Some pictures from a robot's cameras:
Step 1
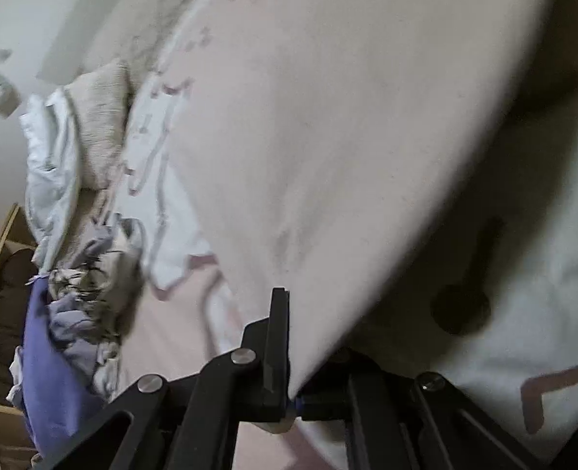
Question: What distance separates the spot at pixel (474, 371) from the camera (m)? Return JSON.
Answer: {"answer_m": 0.072}

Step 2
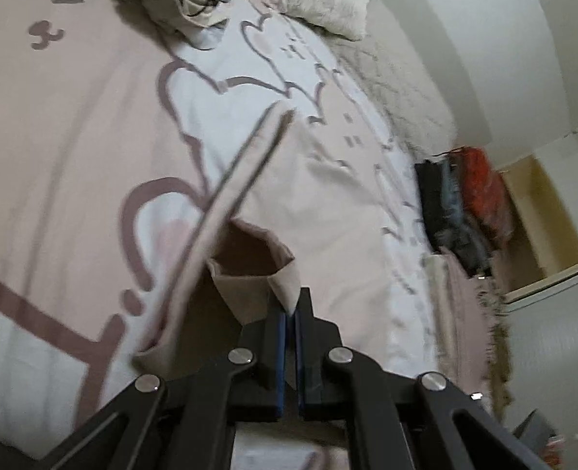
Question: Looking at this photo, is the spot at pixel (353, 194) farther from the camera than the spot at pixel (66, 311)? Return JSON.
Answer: {"answer": true}

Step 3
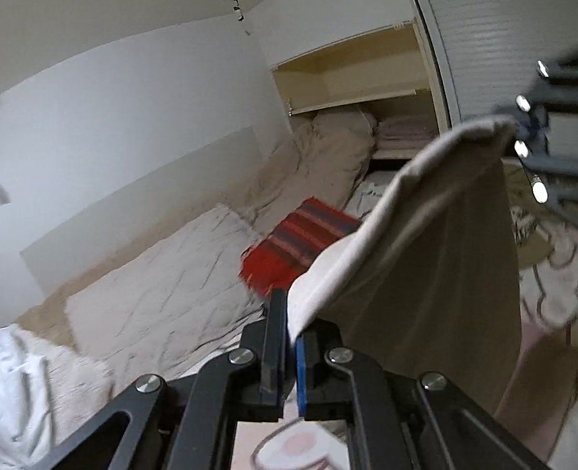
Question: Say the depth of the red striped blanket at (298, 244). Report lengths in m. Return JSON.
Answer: {"answer_m": 0.611}

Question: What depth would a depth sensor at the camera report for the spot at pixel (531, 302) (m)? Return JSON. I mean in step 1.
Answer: {"answer_m": 0.065}

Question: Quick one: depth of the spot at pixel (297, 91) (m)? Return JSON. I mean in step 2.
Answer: {"answer_m": 0.441}

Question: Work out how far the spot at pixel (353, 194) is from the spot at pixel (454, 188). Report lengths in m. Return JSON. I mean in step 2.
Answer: {"answer_m": 0.506}

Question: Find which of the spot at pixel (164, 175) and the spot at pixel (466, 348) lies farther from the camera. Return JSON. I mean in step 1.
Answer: {"answer": "spot at pixel (164, 175)"}

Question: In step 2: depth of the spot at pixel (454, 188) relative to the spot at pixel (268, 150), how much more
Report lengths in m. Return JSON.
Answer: {"answer_m": 0.426}

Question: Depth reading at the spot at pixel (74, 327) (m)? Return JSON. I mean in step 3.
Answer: {"answer_m": 0.691}

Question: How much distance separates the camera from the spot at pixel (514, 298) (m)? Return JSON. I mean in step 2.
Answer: {"answer_m": 1.118}

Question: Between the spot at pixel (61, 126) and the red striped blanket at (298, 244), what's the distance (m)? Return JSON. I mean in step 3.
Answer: {"answer_m": 0.968}

